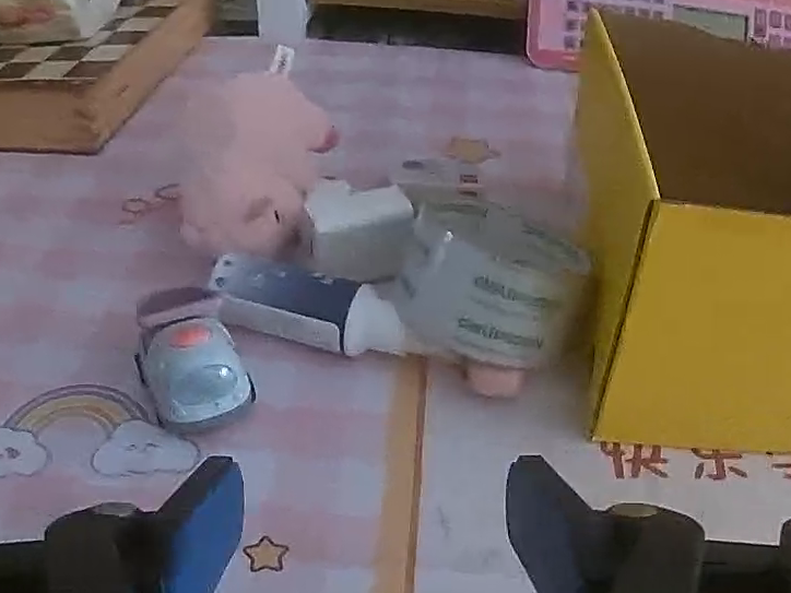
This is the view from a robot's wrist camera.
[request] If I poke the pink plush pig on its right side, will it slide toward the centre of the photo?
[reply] no
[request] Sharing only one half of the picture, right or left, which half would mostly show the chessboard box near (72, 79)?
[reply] left
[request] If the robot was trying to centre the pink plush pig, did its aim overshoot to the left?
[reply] no
